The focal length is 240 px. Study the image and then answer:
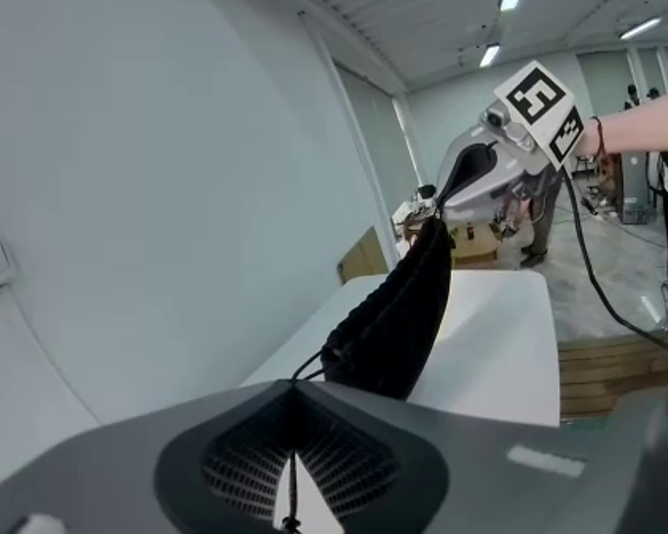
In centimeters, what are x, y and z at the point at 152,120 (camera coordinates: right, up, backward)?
(-49.6, 42.0, -48.3)

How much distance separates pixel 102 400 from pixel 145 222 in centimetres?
44.9

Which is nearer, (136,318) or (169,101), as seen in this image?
(136,318)

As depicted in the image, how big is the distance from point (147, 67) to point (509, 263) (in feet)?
11.76

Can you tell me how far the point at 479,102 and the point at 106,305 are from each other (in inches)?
241.10

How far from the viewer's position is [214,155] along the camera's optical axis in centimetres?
67.0

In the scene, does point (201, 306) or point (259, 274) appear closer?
point (201, 306)

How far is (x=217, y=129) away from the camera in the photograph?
2.234 ft

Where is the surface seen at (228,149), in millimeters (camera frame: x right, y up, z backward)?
(-354, 414, -720)

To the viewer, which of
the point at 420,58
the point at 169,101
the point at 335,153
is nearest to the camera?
the point at 169,101

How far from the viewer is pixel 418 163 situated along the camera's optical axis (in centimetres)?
485.3

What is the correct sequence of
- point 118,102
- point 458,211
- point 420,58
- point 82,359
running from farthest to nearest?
point 420,58
point 118,102
point 82,359
point 458,211

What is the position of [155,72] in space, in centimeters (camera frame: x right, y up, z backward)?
(-52.1, 60.6, -47.3)

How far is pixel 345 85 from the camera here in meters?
2.39

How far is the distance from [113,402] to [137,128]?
2.328 feet

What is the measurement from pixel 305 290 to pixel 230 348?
1.404 feet

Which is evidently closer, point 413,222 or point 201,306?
point 201,306

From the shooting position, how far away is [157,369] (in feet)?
1.53

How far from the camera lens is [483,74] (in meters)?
3.78

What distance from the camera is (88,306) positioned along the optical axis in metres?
0.35

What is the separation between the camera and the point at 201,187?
0.63 m

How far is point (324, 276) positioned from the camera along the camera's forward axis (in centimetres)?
115.4

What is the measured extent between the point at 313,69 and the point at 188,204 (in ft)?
4.61
